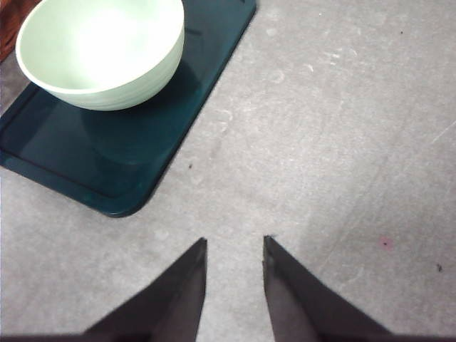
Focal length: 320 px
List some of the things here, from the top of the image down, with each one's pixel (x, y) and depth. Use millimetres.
- light green bowl: [101, 55], 302 mm
- dark green tray: [111, 163], 267 mm

